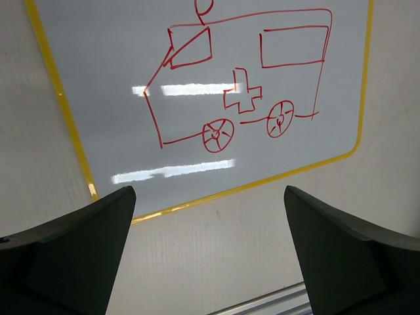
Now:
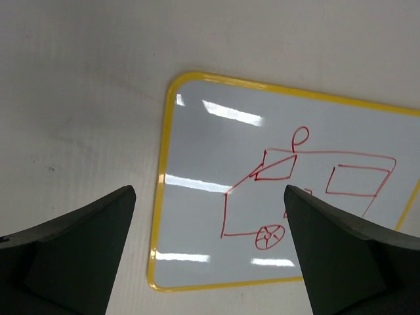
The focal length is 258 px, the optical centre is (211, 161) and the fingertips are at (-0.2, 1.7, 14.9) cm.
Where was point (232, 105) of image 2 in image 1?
out of view
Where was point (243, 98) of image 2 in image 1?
out of view
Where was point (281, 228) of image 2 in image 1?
[228, 122]
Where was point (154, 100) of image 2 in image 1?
out of view
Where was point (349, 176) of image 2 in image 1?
[282, 42]
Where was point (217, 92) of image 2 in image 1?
out of view
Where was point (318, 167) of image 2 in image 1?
[240, 37]
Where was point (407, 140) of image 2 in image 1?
out of view
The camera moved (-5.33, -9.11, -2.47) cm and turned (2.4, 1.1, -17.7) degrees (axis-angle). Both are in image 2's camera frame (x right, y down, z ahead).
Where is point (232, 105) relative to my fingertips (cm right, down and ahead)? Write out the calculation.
Match in image 1: out of view, so can't triangulate
Depth ≈ 20.6 cm
Right of the camera = (x − centre x) × depth ÷ focal length = (232 − 211) × 20.6 ÷ 258 = 1.7 cm
Down from the camera = (y − centre y) × depth ÷ focal length = (105 − 161) × 20.6 ÷ 258 = -4.5 cm
From the fingertips = (right, down, depth) − fingertips = (1.7, -4.5, 20.6) − (-0.2, 1.7, 14.9) = (1.9, -6.2, 5.7) cm
If I closed now, would that point be between the fingertips? no
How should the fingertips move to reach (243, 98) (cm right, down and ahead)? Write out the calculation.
Match in image 1: out of view, so can't triangulate
Depth ≈ 20.7 cm
Right of the camera = (x − centre x) × depth ÷ focal length = (243 − 211) × 20.7 ÷ 258 = 2.6 cm
Down from the camera = (y − centre y) × depth ÷ focal length = (98 − 161) × 20.7 ÷ 258 = -5.1 cm
From the fingertips = (right, down, depth) − fingertips = (2.6, -5.1, 20.7) − (-0.2, 1.7, 14.9) = (2.8, -6.8, 5.8) cm
If I closed now, would that point be between the fingertips? no
